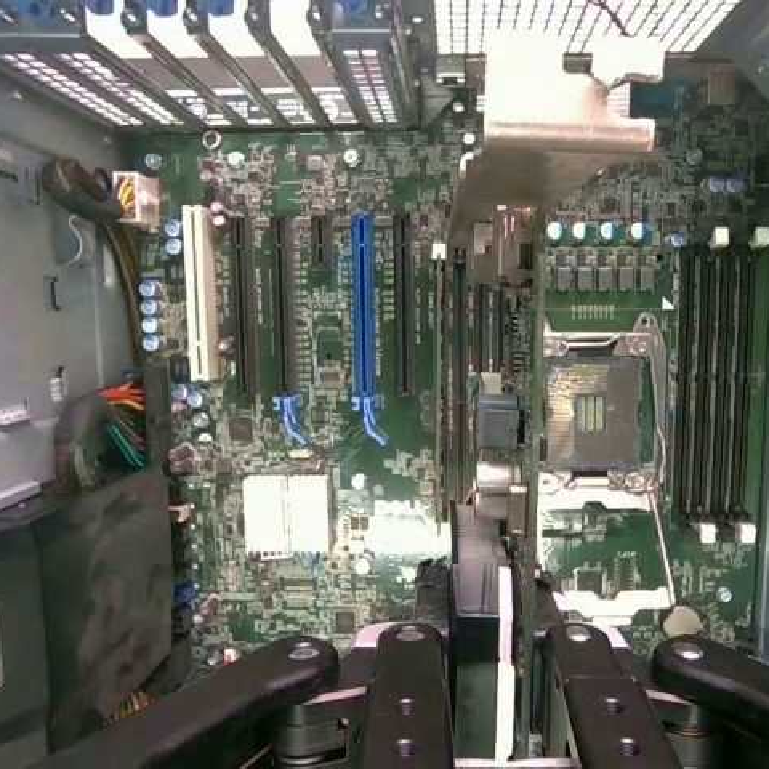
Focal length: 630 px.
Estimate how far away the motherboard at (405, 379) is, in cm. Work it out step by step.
Physical size ≈ 30.2 cm
Edges: (174, 391), (764, 362)
Size in pixels = √((764 − 174)² + (391 − 362)²) = 591 px
Depth = focal length × physical size ÷ size in pixels = 630 × 30.2 ÷ 591 = 32.2 cm
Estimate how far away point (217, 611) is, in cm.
34.0
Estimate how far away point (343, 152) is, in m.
0.313
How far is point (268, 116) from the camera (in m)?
0.293
